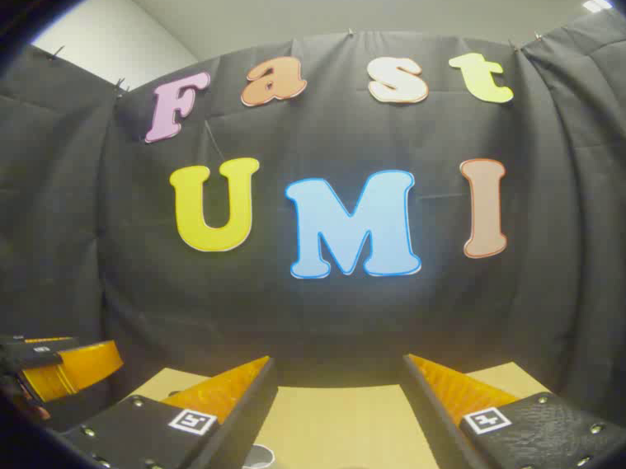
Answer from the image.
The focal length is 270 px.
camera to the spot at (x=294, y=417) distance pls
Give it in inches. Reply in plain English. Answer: The z-distance from the camera to the spot at (x=294, y=417) is 20.8 inches.
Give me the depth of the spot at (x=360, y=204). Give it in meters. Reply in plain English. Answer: The spot at (x=360, y=204) appears at a camera distance of 0.731 meters.
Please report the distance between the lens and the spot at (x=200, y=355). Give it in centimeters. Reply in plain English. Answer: The camera sees the spot at (x=200, y=355) at a depth of 78.2 centimeters.
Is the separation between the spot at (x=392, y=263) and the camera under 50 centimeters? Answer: no
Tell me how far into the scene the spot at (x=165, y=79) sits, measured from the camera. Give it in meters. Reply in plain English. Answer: Looking through the camera, the spot at (x=165, y=79) is about 0.859 meters away.
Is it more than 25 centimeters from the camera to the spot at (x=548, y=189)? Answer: yes
